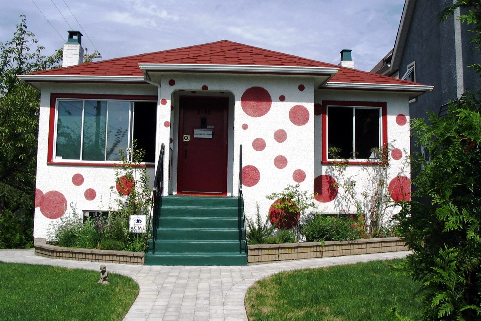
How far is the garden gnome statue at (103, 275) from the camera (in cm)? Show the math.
Endpoints: (105, 265), (101, 283)
True span ≈ 27.5 cm
Span in the image = √((105 - 101)² + (283 - 265)²) = 18 px
Focal length ≈ 390 px
Depth = focal length × true span / span in the image = 390 × 27.5 / 18 = 595.8 cm
